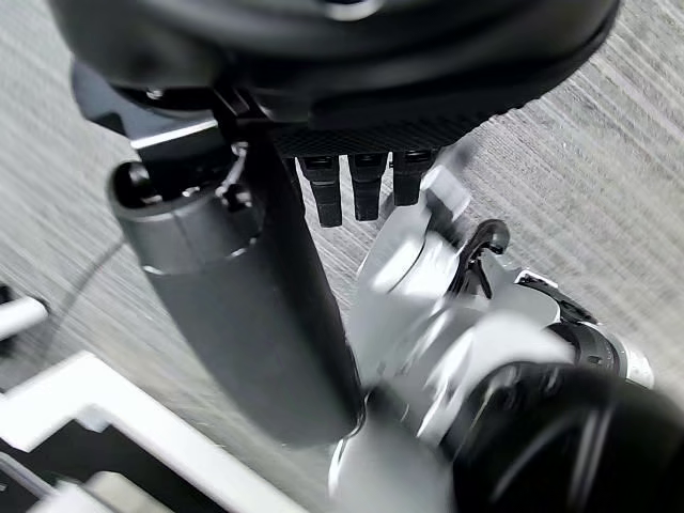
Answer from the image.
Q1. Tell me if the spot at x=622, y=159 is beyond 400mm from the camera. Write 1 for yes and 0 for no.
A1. 1

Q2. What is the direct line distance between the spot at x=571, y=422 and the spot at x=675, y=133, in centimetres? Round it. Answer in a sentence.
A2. Taking depth into account, the spot at x=571, y=422 and the spot at x=675, y=133 are 75cm apart.

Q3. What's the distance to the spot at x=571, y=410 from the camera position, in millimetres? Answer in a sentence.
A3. The camera is separated from the spot at x=571, y=410 by 80mm.

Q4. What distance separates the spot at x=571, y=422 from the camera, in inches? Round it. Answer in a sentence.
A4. The spot at x=571, y=422 appears at a camera distance of 3in.

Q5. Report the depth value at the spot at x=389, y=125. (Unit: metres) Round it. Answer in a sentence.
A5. The spot at x=389, y=125 has a depth from the camera of 0.07m.

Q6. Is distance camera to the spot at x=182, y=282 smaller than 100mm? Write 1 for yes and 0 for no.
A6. 1

